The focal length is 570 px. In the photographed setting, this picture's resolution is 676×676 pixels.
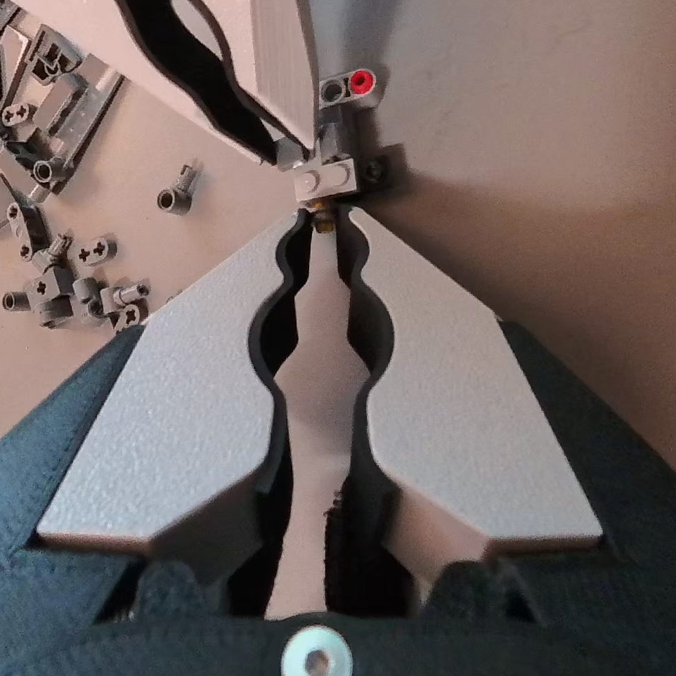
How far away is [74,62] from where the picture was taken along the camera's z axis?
0.19 m

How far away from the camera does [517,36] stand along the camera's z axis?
5.07 inches

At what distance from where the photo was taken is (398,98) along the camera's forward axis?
142mm

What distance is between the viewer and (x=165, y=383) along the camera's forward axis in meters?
0.08

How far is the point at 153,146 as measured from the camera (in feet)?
0.59

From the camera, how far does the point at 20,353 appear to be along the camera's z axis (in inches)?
8.36

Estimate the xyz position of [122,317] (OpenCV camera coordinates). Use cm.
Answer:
(-7.1, -0.8, 18.3)

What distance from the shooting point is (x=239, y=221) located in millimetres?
166

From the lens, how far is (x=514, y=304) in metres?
0.14

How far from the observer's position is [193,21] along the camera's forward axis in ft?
0.55
